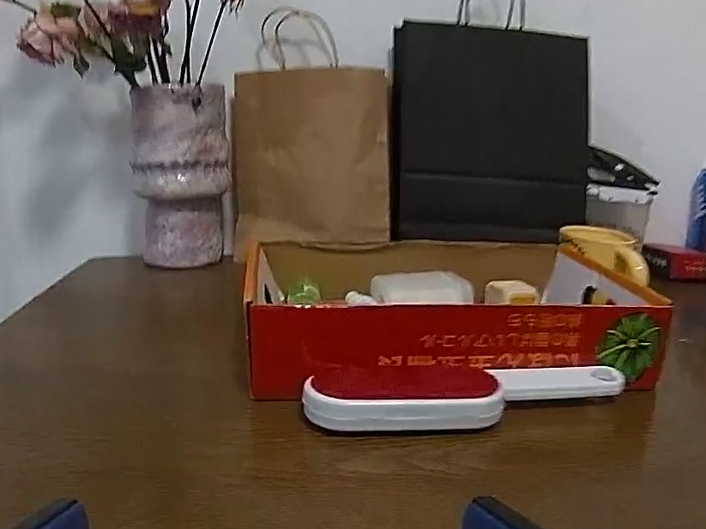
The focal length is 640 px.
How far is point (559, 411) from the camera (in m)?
0.42
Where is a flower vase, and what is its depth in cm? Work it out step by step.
Location: (183, 160)
Endpoints: (134, 176), (230, 176)
Span in pixels = 230 − 134 = 96 px
True span ≈ 12.5 cm
Distance = focal length × true span / span in pixels = 640 × 12.5 / 96 = 83.3 cm
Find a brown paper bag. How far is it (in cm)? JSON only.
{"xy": [311, 153], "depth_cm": 81.8}
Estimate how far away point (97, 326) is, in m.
0.61
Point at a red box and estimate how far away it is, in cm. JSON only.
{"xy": [621, 319], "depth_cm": 43.0}
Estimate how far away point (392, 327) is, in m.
0.43
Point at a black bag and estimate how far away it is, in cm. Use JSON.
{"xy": [487, 105], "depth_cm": 73.9}
